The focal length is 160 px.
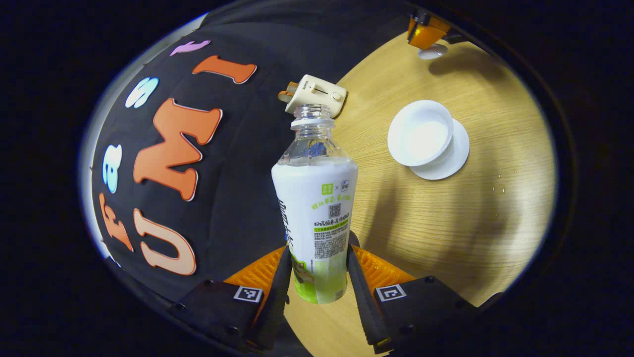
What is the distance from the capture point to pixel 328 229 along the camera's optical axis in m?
0.10

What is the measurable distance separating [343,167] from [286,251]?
99 mm

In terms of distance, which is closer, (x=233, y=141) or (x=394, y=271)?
(x=394, y=271)

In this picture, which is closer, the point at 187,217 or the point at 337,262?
the point at 337,262

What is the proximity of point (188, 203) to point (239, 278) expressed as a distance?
1.835 ft

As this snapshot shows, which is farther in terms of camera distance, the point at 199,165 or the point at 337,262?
the point at 199,165

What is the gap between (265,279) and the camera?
8.4 centimetres

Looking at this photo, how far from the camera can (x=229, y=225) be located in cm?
50.9

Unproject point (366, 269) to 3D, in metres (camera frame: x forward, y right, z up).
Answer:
(0.096, 0.037, -0.073)

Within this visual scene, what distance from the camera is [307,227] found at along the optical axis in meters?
0.10

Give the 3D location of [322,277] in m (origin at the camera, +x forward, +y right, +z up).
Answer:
(0.116, 0.005, -0.095)

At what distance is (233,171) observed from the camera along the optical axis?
0.52 metres

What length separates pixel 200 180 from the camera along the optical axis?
469mm

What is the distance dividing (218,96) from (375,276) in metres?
0.73

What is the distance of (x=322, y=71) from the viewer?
63.8cm

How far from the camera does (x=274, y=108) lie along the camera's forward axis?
1.870ft

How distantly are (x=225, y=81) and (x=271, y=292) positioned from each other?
2.505 feet

